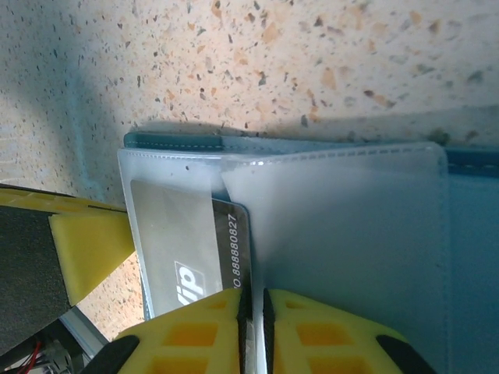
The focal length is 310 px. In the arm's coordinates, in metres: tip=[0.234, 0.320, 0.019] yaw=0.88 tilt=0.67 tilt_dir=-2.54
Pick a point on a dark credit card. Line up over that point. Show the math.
Dark credit card: pixel (230, 241)
Spot straight below the gripper: (255, 303)
Offset right in the image ≈ -0.008 m
Offset up in the image ≈ 0.019 m
Image right, in the arm's axes = (cos(yaw), sin(yaw)) = (cos(0.88), sin(0.88)) = (0.637, 0.771)
Image up, in the arm's axes = (-sin(yaw), cos(yaw)) = (-0.771, 0.637)
Move = offset right × image right + offset up × image up = -0.008 × (0.637, 0.771) + 0.019 × (-0.771, 0.637) = (-0.020, 0.006) m
Goal = tip + move = (0.234, 0.320) + (-0.020, 0.006) = (0.214, 0.326) m
Distance to move = √((-0.020)² + 0.006²) = 0.021 m
Already lined up (within 0.02 m)? 0.021 ≥ 0.02, so no
